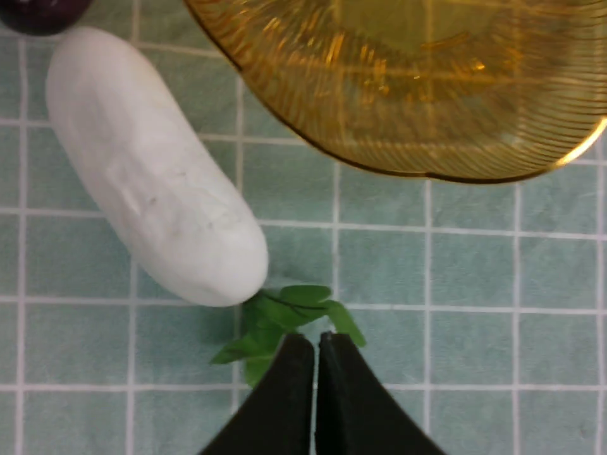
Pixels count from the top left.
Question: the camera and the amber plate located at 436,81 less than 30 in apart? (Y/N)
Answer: Y

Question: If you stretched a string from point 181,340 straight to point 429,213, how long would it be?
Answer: 5.3 in or so.

